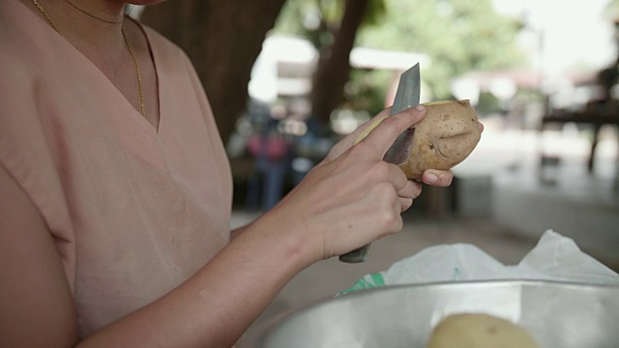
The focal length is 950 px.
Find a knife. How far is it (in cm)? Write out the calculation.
Pixel: (399, 144)
Opposite edges: (357, 262), (417, 63)
Span in the image = √((417 − 357)² + (262 − 63)²) = 208 px
Real span ≈ 21.5 cm
Depth = focal length × real span / span in the image = 950 × 21.5 / 208 = 98.2 cm
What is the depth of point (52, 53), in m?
0.963
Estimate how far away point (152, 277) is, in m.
1.012
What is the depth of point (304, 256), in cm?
88.1
